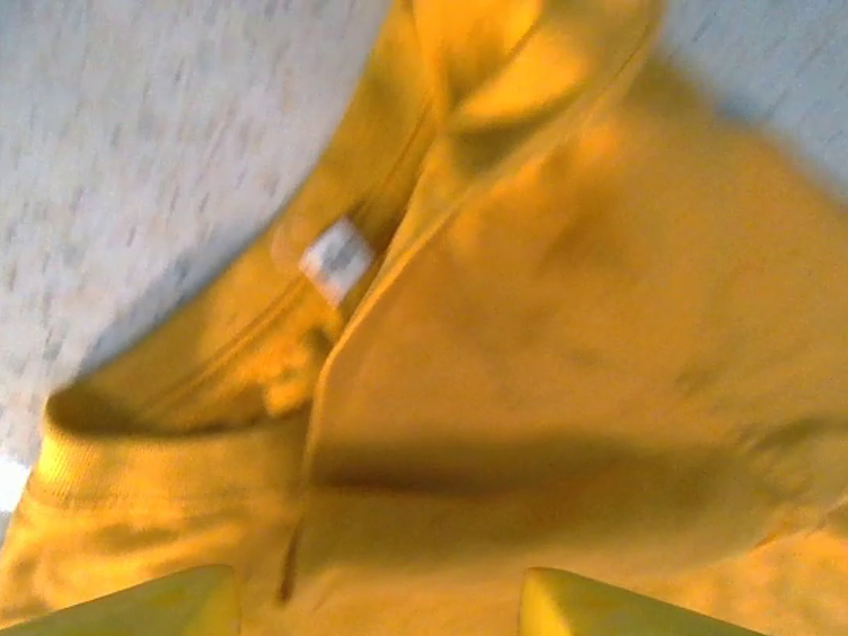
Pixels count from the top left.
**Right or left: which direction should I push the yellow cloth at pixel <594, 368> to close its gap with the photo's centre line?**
Left

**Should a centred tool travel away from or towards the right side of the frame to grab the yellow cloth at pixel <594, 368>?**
Towards

